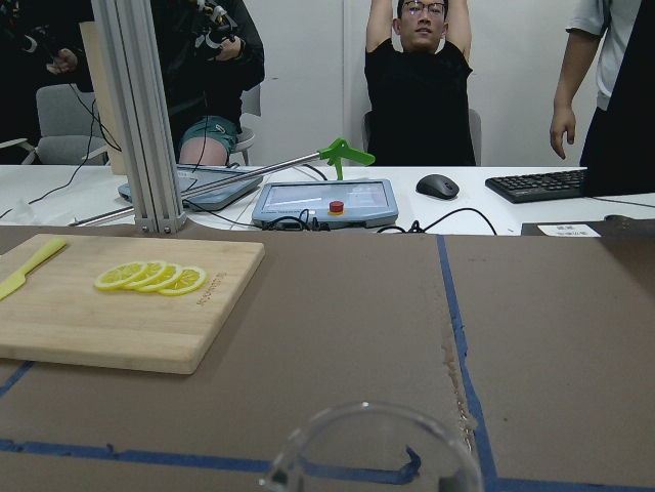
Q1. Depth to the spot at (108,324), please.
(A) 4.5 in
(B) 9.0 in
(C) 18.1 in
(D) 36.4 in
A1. C

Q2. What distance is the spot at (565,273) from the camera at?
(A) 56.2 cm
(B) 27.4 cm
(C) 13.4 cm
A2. A

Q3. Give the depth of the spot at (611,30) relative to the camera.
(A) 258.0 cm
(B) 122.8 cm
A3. B

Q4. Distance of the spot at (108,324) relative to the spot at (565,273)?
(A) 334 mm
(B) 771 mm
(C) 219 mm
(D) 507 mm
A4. D

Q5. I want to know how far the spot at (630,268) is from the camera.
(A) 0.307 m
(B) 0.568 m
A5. B

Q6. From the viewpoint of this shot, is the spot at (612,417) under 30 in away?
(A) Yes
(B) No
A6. A

